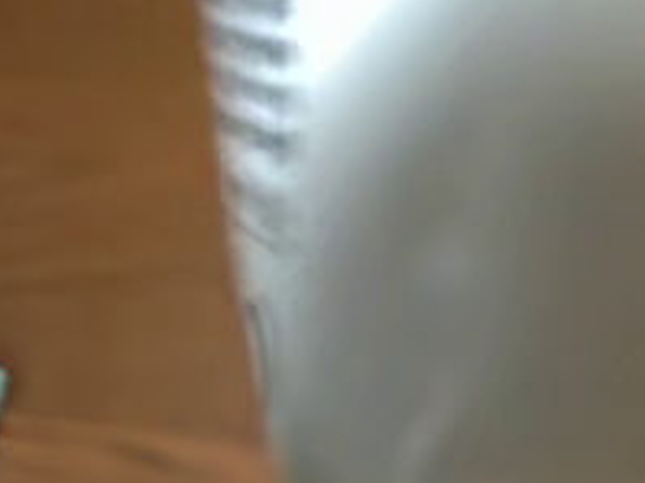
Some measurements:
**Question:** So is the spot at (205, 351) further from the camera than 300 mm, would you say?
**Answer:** yes

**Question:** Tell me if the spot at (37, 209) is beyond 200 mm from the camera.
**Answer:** yes

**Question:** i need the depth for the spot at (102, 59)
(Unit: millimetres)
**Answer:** 518 mm

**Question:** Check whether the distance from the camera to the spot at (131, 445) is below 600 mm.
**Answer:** yes

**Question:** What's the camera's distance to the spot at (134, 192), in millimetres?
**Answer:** 498 mm

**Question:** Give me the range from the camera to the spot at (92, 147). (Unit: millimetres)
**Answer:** 510 mm

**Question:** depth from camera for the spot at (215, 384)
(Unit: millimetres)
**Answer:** 467 mm

